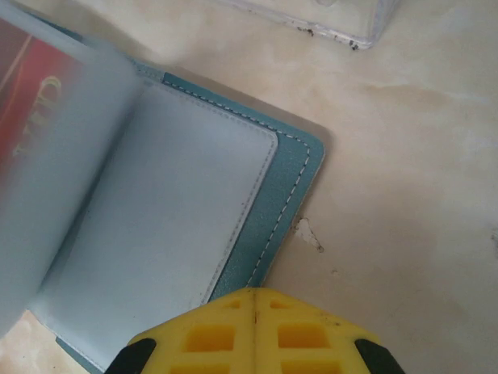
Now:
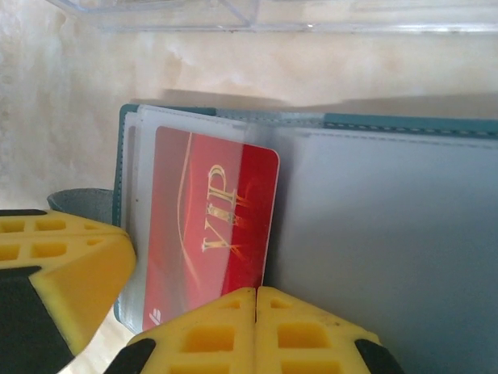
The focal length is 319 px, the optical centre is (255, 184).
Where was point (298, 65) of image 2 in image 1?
[149, 6]
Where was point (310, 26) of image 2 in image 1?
out of view
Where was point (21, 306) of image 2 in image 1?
out of view
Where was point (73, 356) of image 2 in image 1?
out of view
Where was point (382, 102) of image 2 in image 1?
[199, 49]
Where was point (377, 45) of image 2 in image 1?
[204, 6]
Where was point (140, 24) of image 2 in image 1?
out of view
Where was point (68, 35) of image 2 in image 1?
out of view
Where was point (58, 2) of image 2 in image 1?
out of view
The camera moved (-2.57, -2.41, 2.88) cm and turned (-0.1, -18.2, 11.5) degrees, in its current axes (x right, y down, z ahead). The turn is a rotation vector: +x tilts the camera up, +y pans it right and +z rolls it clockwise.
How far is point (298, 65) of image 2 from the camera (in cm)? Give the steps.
Match in image 1: (149, 6)
Lens distortion: small
Corrected for the turn = (149, 6) rotated by (0.1, 18.2, -11.5) degrees = (223, 30)
Parallax in x = 223 − 298 = -75 px
Pixels from centre = 223 − 255 = -32 px
Depth = (focal length × move right − pixels from centre × move ahead) / parallax = (319 × (-2.57) − (-32) × 2.88) / (-75) = (-819.83 − (-92.16)) / (-75) = -727.67 / (-75) = 9.7 cm
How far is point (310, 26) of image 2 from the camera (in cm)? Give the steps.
Match in image 1: out of view, so can't triangulate
Depth ≈ 9.1 cm
